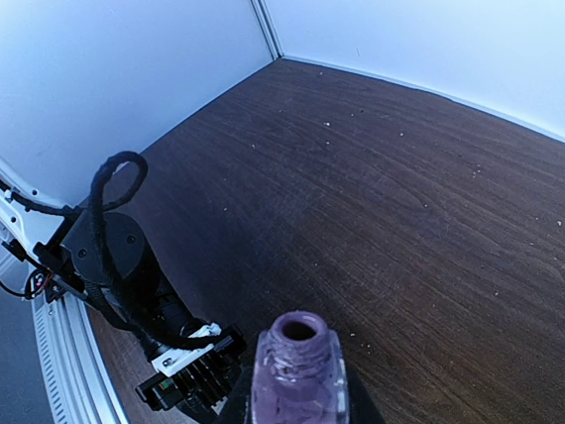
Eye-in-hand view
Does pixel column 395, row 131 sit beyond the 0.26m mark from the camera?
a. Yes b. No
a. Yes
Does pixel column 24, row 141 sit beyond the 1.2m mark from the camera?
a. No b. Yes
a. No
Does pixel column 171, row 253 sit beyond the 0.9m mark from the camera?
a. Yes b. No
b. No
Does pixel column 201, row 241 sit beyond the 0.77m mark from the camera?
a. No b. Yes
a. No
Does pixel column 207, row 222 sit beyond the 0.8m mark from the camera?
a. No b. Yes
a. No
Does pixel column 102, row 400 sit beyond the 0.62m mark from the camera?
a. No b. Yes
a. No
